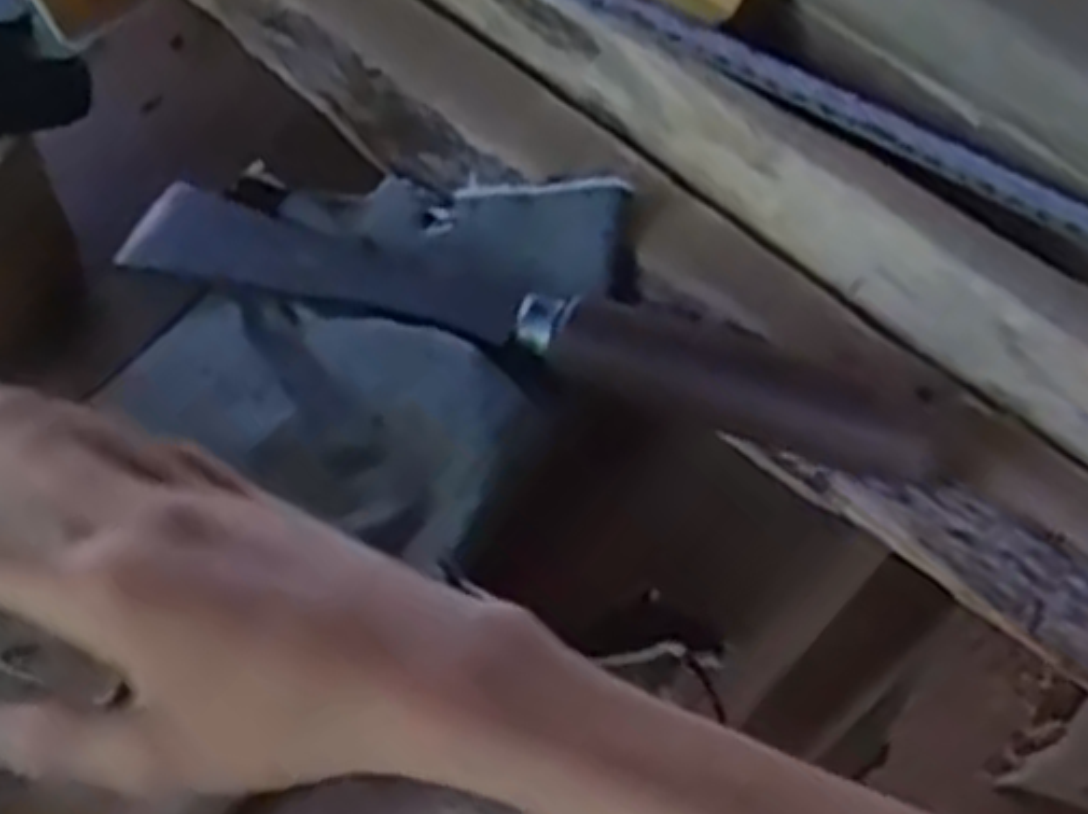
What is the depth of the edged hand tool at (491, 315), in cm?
44.7
